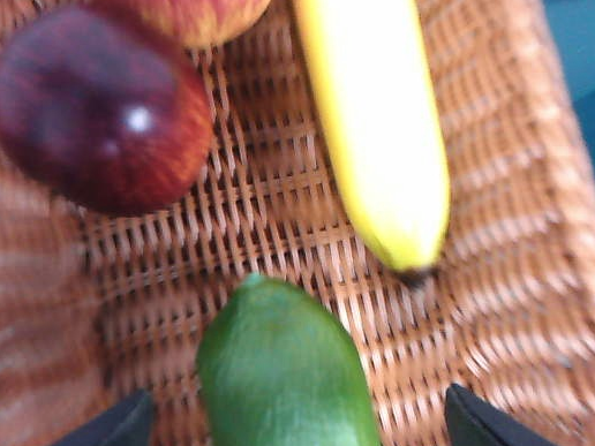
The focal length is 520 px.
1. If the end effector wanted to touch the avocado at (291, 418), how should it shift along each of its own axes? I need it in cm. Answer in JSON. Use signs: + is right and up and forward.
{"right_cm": -0.4, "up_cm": -1.6, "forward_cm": 1.5}
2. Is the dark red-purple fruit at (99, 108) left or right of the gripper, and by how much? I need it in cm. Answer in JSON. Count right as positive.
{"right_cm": -5.7}
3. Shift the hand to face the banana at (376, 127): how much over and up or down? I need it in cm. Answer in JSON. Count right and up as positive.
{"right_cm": 2.5, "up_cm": 5.6}
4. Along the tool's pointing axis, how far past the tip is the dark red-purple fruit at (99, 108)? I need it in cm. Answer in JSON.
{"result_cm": 4.9}
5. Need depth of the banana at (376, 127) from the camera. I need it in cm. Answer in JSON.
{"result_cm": 17.8}
